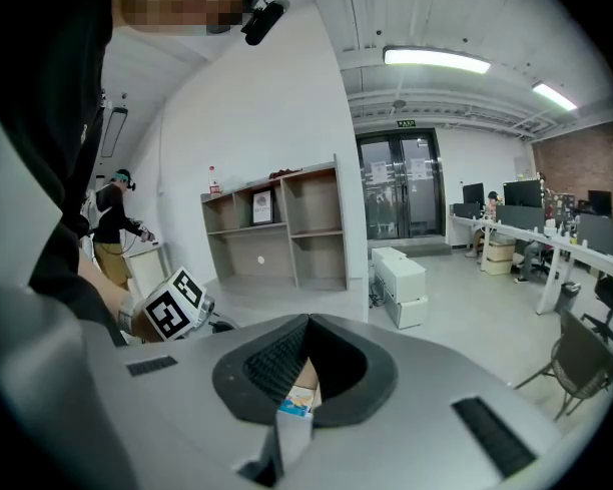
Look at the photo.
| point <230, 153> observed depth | 35.2in |
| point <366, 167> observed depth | 126.3in |
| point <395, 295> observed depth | 47.0in |
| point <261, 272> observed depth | 40.5in |
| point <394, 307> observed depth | 50.7in |
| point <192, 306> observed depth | 6.9in |
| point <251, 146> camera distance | 32.8in |
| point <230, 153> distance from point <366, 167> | 127.5in |
